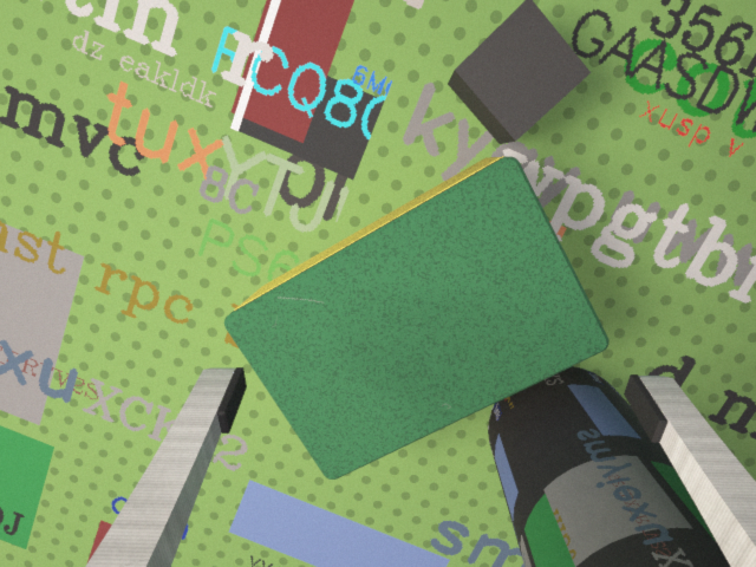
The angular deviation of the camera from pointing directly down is 14°.
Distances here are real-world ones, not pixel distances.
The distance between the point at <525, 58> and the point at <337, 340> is 98 mm.
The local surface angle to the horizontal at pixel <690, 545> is 90°.
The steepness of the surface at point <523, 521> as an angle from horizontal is 90°.
